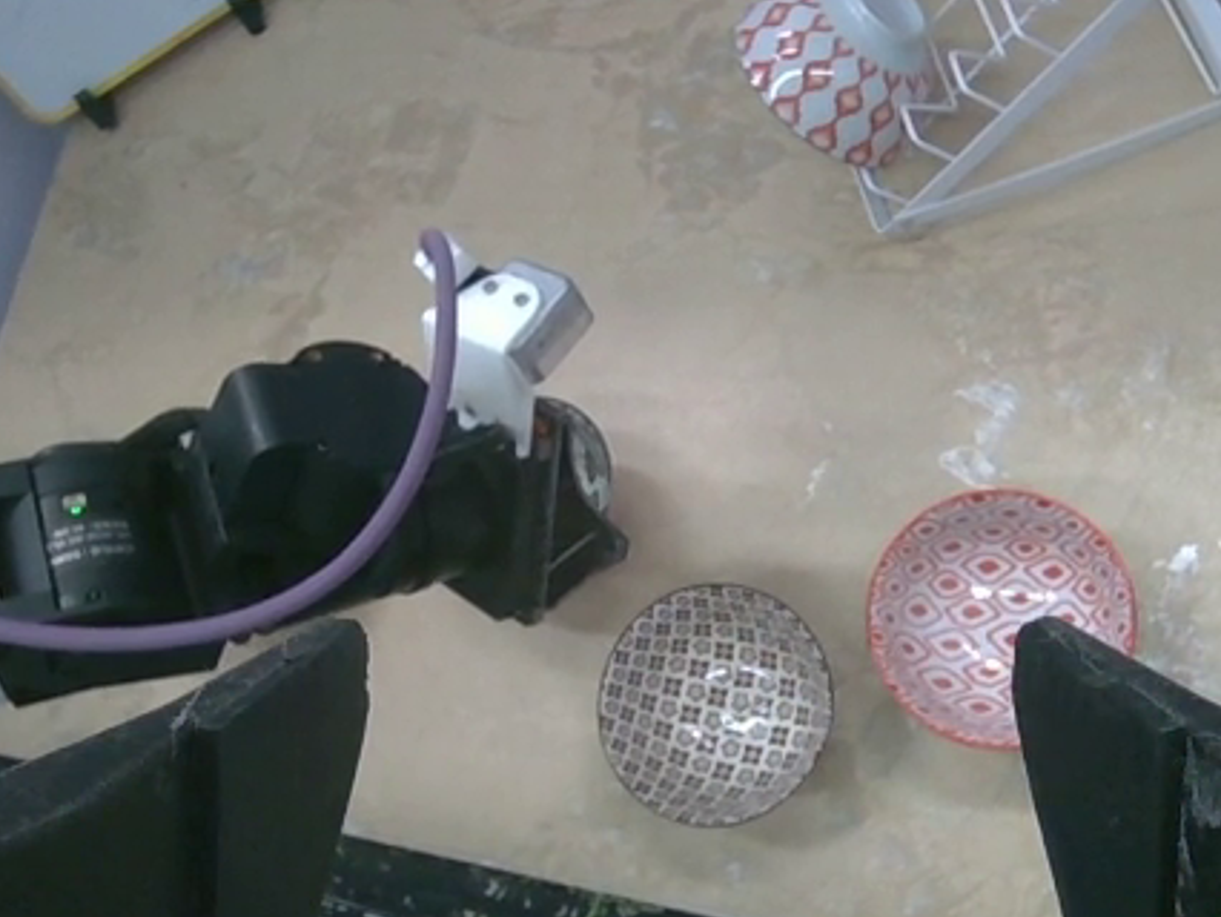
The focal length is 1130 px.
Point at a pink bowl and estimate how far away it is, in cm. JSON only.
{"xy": [984, 563], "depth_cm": 54.6}
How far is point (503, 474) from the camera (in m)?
0.438
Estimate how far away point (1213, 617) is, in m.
0.523
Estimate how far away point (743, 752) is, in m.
0.543
